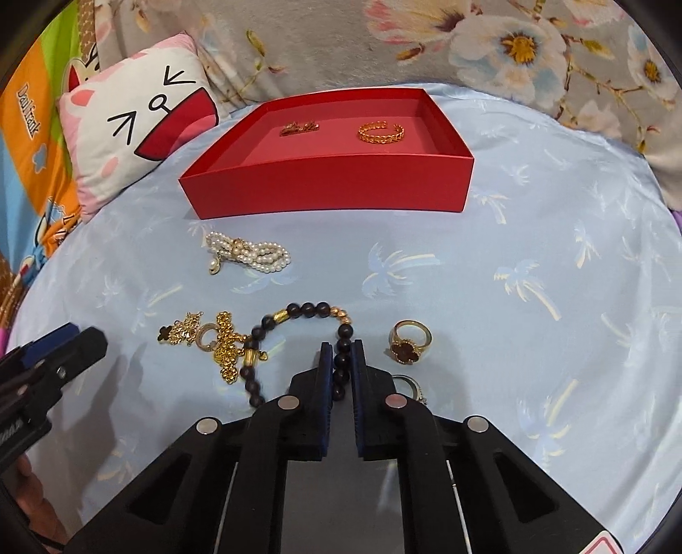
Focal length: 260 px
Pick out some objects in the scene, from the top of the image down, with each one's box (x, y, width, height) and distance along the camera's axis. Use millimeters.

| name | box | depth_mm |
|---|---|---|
| red box | [179, 88, 295, 131] | 281 |
| gold ring | [358, 121, 47, 23] | 277 |
| gold hair clip | [280, 121, 39, 15] | 325 |
| white pearl bracelet | [205, 231, 86, 43] | 171 |
| black bead bracelet | [240, 302, 113, 106] | 125 |
| gold hair clip | [157, 312, 110, 72] | 135 |
| gold ring | [389, 320, 43, 45] | 122 |
| silver ring | [392, 374, 35, 31] | 111 |

